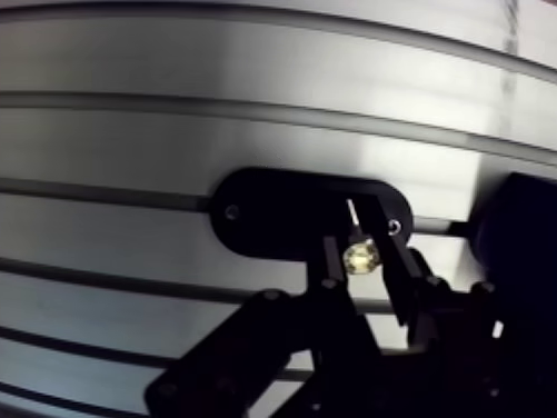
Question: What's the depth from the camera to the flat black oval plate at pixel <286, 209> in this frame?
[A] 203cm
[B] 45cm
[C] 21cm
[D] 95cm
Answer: [C]

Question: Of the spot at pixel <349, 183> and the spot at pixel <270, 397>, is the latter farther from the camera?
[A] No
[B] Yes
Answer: [B]

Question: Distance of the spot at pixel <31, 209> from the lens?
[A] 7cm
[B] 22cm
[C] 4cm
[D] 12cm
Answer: [B]

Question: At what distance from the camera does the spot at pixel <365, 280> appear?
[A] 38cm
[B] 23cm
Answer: [B]

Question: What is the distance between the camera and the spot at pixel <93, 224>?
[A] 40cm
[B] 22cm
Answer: [B]

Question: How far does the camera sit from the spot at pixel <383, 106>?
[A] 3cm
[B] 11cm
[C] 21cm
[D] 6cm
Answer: [C]

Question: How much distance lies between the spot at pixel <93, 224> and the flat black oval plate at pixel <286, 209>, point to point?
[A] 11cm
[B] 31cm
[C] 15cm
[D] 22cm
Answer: [A]

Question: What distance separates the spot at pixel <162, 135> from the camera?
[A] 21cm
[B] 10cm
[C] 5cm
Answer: [A]

